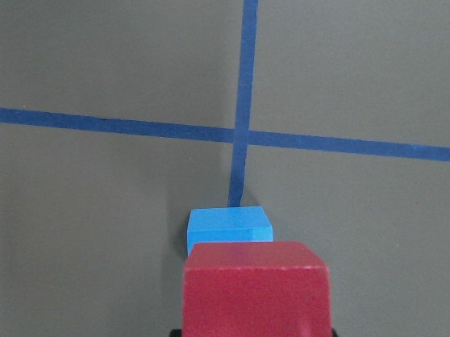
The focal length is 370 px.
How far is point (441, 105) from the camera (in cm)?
26.4
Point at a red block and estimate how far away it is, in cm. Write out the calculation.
Location: (262, 289)
Edge pixels: (183, 289), (328, 289)
Span in pixels = 328 - 183 = 145 px
Actual span ≈ 5.1 cm
Distance = focal length × actual span / span in pixels = 370 × 5.1 / 145 = 13.0 cm
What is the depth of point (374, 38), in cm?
25.8
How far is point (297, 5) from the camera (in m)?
0.255
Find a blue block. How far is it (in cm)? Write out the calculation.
Location: (246, 223)
Edge pixels: (187, 232), (267, 219)
Span in pixels = √((267 - 187)² + (232 - 219)²) = 81 px
Actual span ≈ 5.2 cm
Distance = focal length × actual span / span in pixels = 370 × 5.2 / 81 = 23.8 cm
